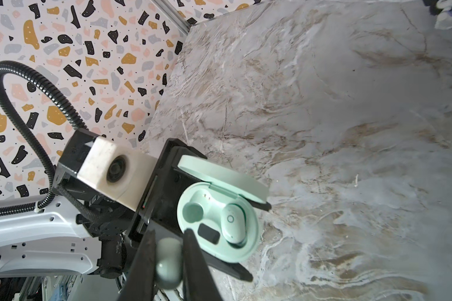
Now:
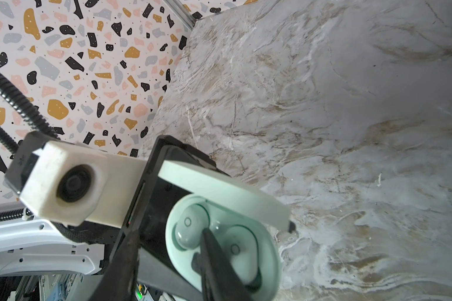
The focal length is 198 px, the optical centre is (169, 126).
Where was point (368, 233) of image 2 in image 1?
[345, 232]
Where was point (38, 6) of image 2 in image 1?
[36, 17]
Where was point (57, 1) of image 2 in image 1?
[55, 12]
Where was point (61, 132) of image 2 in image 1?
[61, 137]
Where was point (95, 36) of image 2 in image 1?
[92, 44]
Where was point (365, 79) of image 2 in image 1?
[345, 84]
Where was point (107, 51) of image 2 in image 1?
[104, 58]
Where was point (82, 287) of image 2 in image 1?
[82, 288]
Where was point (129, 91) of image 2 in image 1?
[126, 96]
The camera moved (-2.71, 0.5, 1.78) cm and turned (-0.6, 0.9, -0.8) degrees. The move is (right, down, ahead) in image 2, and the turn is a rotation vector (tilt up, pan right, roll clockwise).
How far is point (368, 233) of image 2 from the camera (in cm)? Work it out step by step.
Match in image 1: (345, 232)
Lens distortion: small, but non-square pixels can throw off triangulation
Depth ≈ 27.0 cm
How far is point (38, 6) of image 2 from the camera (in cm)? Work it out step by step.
Match in image 1: (36, 17)
Lens distortion: small, but non-square pixels can throw off triangulation
Depth ≈ 56.9 cm
